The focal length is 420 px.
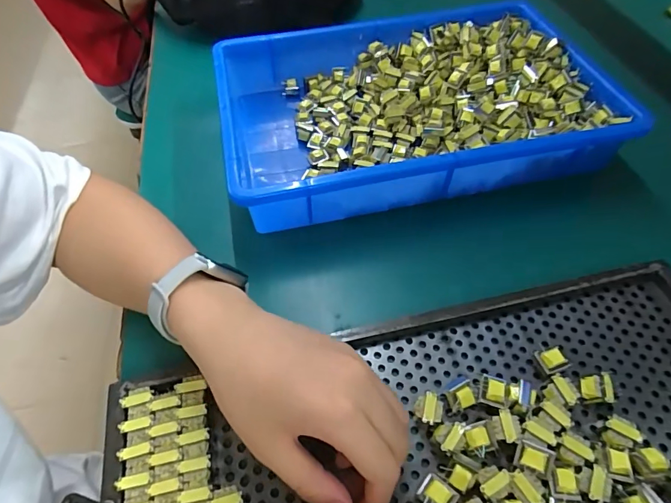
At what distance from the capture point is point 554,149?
1.169 ft

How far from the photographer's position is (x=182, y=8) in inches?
22.27

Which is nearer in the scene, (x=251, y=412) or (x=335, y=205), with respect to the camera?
(x=251, y=412)

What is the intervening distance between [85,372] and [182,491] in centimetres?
104.3

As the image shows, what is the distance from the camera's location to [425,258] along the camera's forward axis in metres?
0.421

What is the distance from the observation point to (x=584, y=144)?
364 mm

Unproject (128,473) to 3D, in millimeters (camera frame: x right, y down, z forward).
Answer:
(-124, 133, 251)

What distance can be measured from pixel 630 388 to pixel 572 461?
0.255 feet

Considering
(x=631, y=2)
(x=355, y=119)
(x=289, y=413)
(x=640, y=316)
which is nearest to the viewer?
(x=289, y=413)

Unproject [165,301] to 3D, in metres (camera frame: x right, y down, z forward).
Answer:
(-0.103, 0.030, 0.255)

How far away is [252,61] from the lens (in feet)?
1.560

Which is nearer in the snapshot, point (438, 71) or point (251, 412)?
point (251, 412)

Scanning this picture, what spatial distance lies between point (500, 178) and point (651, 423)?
8.48 inches

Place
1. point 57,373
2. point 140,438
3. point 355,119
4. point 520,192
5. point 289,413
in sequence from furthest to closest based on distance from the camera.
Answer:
point 57,373 > point 355,119 > point 520,192 > point 140,438 > point 289,413

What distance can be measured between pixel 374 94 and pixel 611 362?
333mm

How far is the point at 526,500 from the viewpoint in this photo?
0.241 meters

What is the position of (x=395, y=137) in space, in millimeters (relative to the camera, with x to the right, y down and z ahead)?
(61, -115, 429)

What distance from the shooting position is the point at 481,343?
31.3 cm

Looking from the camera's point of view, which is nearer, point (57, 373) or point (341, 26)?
point (341, 26)

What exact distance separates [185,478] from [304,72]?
42.8cm

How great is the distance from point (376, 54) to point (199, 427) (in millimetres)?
414

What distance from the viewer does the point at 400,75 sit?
462 mm

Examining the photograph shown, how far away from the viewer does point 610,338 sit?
312 millimetres
